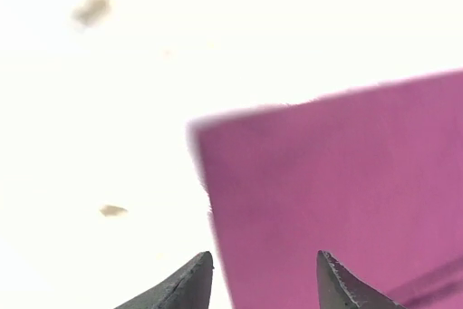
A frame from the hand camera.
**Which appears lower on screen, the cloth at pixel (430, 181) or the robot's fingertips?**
the robot's fingertips

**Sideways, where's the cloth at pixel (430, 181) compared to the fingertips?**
right 4.6 inches

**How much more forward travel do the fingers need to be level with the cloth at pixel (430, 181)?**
approximately 3.9 inches

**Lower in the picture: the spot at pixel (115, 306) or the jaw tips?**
the spot at pixel (115, 306)

